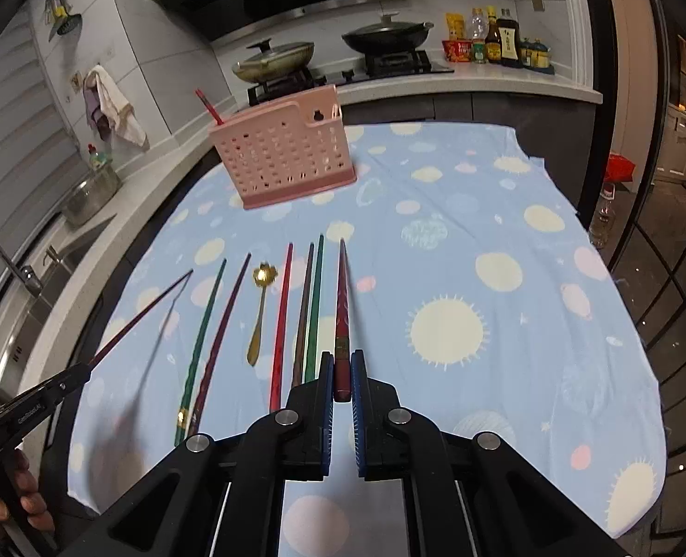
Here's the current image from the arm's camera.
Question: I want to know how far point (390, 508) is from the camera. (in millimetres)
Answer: 140 millimetres or so.

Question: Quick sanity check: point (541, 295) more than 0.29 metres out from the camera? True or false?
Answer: False.

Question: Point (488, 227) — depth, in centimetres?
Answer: About 28.9 centimetres.

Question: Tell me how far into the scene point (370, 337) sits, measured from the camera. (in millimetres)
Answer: I'd say 234 millimetres.

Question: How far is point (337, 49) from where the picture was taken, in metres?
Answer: Roughly 0.988 metres from the viewpoint.

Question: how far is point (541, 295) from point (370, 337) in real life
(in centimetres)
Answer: Roughly 16.4 centimetres in a straight line.

